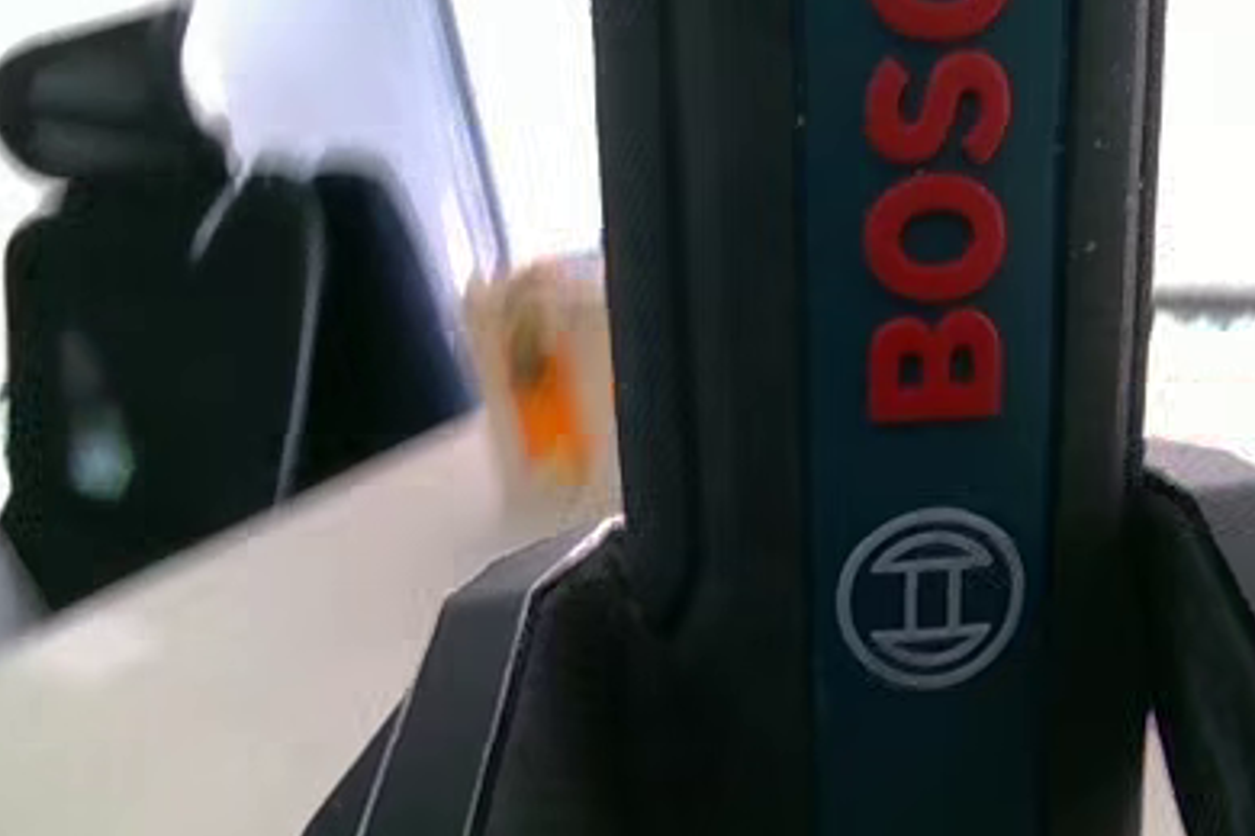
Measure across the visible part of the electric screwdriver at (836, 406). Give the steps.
Physical span ≈ 3.1 cm
Edges: (619, 406), (1137, 406)
Span in pixels = 1137 - 619 = 518 px
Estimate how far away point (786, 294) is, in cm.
6.9
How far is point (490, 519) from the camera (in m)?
0.699
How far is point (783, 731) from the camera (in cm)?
7.7
